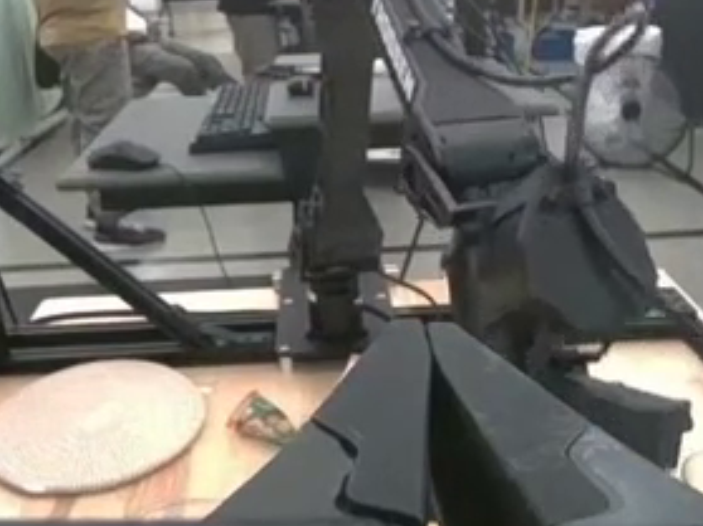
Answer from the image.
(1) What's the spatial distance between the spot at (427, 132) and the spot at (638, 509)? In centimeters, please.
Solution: Best guess: 38.2 centimeters.
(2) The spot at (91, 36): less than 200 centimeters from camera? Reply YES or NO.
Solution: NO
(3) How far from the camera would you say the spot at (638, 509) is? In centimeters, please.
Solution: About 6.1 centimeters from the camera.
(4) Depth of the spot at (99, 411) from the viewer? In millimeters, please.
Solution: Maybe 752 millimeters.
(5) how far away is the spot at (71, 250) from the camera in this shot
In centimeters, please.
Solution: The camera is 81.2 centimeters from the spot at (71, 250).
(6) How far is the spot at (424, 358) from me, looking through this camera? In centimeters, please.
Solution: Roughly 9.2 centimeters from the viewpoint.
